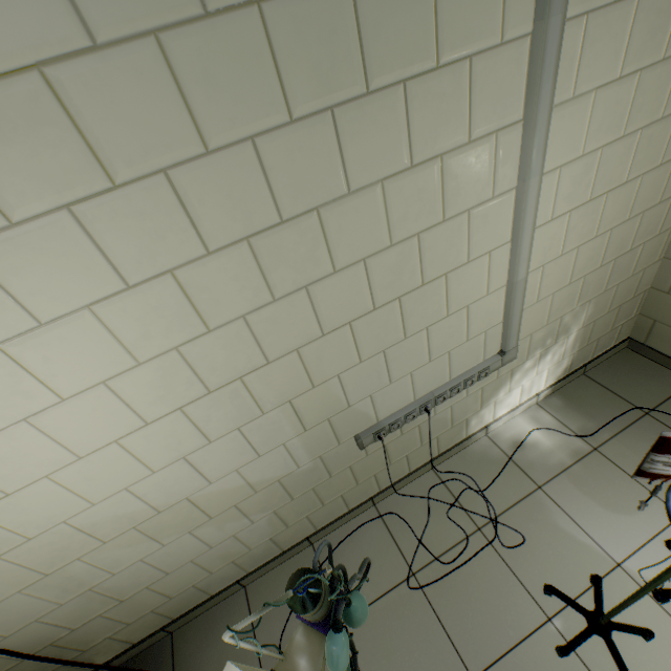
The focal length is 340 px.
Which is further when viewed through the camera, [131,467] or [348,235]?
[131,467]

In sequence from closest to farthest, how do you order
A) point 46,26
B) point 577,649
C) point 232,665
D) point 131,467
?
point 46,26
point 232,665
point 131,467
point 577,649

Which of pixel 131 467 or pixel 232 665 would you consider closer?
pixel 232 665

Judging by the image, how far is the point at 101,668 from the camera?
6.24ft

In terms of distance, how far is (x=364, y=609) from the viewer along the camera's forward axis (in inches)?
54.1

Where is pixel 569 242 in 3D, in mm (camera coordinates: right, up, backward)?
(1249, 495, -1788)

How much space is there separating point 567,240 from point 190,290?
6.12 ft

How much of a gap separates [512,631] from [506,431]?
1.21m

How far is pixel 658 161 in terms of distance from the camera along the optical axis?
1749 millimetres

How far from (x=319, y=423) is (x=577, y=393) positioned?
2.20m

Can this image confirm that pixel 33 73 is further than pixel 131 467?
No

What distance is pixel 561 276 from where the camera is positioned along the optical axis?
75.6 inches

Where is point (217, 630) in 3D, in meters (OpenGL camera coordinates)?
(-0.73, -1.83, -2.08)

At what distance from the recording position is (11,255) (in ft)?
2.76

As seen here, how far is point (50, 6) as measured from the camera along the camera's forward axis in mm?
668

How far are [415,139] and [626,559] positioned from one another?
8.00 feet

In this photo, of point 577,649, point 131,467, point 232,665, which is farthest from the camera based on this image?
point 577,649

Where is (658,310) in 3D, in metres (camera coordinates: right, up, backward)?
(2.40, 0.18, -2.49)

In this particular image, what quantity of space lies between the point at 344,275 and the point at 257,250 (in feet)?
1.16

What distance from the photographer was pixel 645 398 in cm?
248

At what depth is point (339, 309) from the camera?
1.37 meters

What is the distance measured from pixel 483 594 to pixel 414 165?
7.41 feet

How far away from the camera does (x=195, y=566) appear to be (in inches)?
74.5
